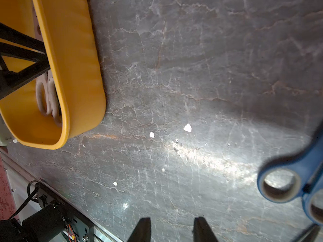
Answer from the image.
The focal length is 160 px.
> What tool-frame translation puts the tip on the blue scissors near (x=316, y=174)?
That's 114 mm to the right, 7 mm up and 39 mm forward.
